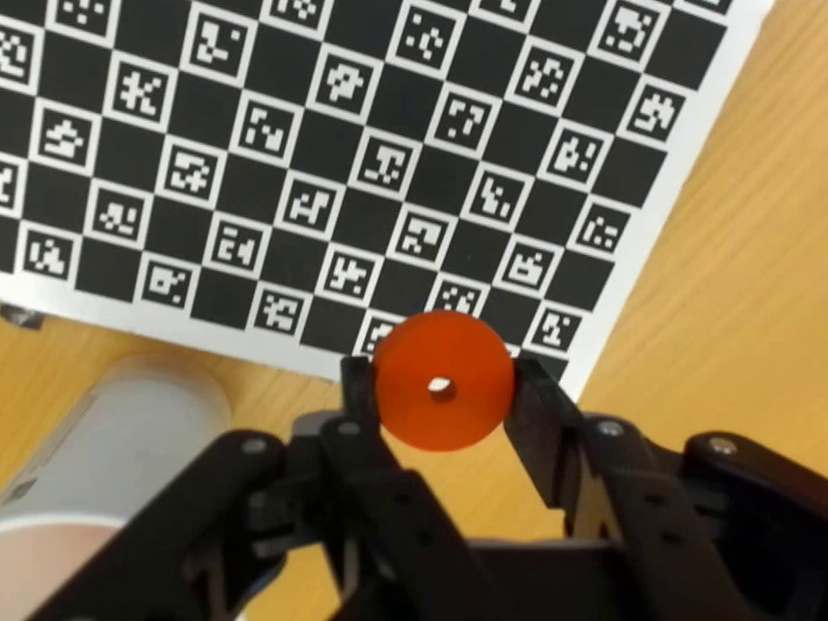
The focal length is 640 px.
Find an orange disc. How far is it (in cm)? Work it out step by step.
Position in the image: (441, 356)
Endpoints: (434, 311), (454, 449)
Apparent size = sqrt((454 - 434)^2 + (449 - 311)^2) = 139 px
Actual size: about 3.7 cm
Distance = focal length * actual size / apparent size = 640 * 3.7 / 139 = 17.0 cm
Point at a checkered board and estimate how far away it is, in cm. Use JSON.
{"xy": [229, 173], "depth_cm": 20.7}
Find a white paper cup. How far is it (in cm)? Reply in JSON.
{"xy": [151, 415], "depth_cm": 20.7}
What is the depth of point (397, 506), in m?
0.095
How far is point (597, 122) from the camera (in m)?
0.207
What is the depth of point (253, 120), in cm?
20.2
